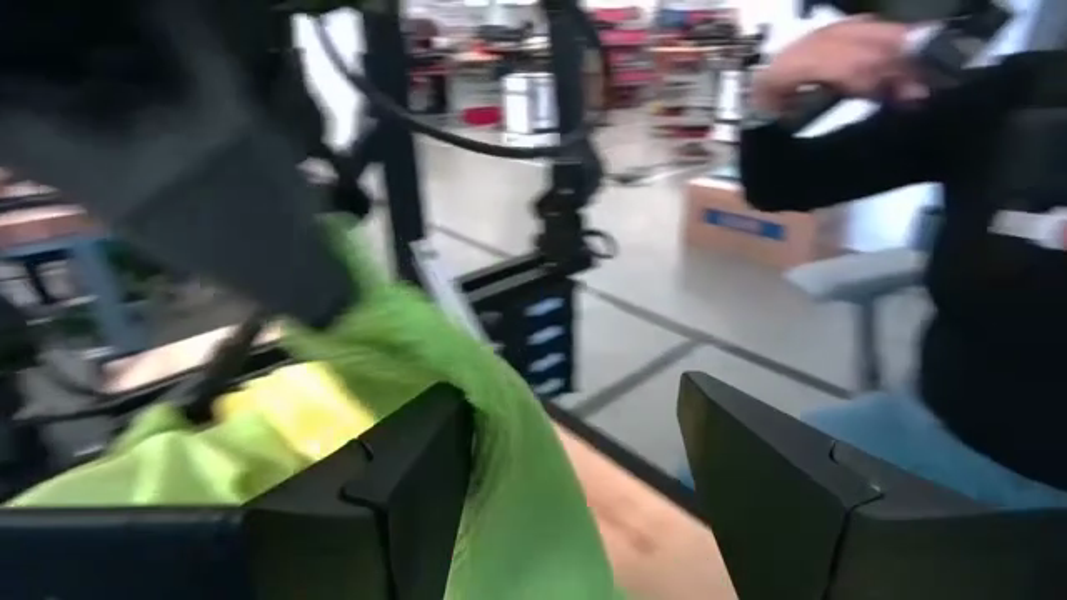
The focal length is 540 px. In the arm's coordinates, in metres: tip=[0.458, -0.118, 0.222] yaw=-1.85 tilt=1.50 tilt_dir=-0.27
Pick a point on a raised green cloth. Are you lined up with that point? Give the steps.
Raised green cloth: at (500, 417)
Where the gripper would land if lowered vertically: below the picture
Error right in the picture ≈ -0.017 m
Error up in the picture ≈ -0.002 m
Picture right, in the arm's axes = (cos(yaw), sin(yaw)) = (cos(-1.85), sin(-1.85)) = (-0.276, -0.961)
Picture up, in the arm's axes = (-sin(yaw), cos(yaw)) = (0.961, -0.276)
Move = error right × picture right + error up × picture up = -0.017 × (-0.276, -0.961) + (-0.002) × (0.961, -0.276) = (0.003, 0.017) m
Goal = tip + move = (0.458, -0.118) + (0.003, 0.017) = (0.461, -0.101) m
Length of the move = √(0.003² + 0.017²) = 0.017 m
Lined up (within 0.02 m)? 0.017 < 0.02, so yes
